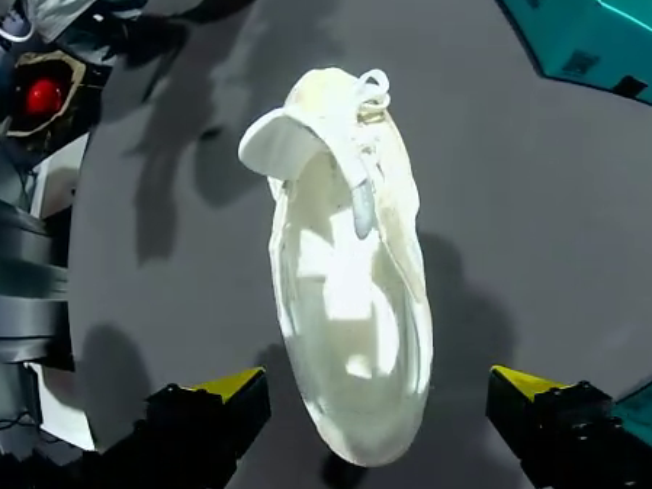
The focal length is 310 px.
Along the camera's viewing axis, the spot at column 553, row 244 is 23 centimetres out.
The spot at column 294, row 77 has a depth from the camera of 30 centimetres.
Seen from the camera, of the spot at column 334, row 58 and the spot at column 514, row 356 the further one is the spot at column 334, row 58.
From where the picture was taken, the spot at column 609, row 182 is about 23 centimetres away.
